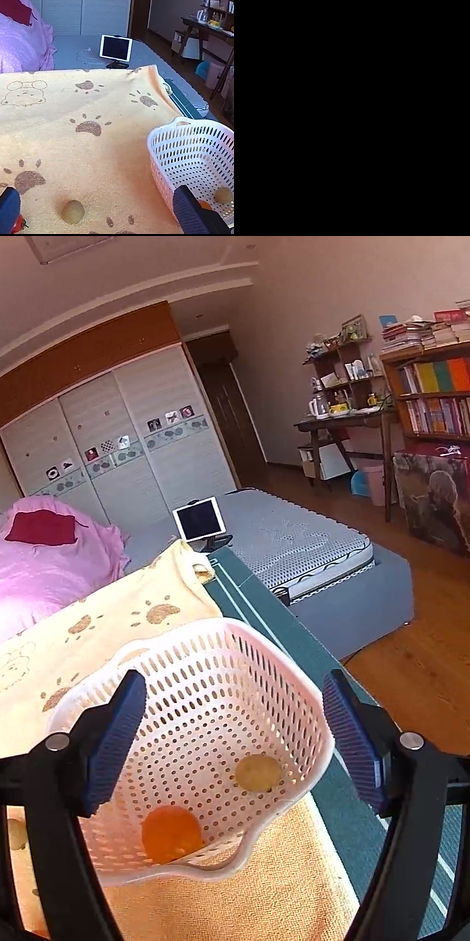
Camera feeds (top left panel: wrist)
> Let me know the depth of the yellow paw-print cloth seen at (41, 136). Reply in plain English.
The depth is 35.4 cm.
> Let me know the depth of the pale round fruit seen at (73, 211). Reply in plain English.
The depth is 23.6 cm.
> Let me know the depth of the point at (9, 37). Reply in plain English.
The depth is 105.7 cm.
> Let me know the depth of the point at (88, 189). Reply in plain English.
The depth is 29.0 cm.
